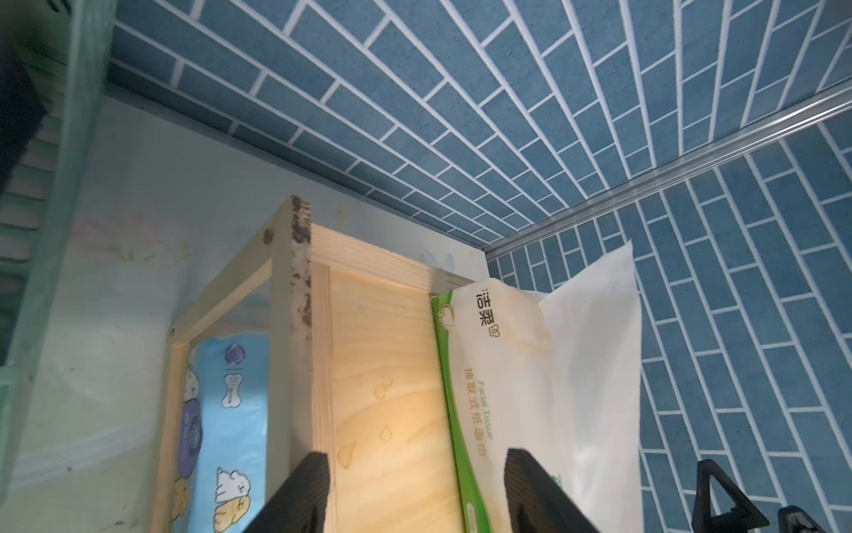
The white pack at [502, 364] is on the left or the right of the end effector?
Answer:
right
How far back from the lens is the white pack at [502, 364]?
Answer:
0.158 meters
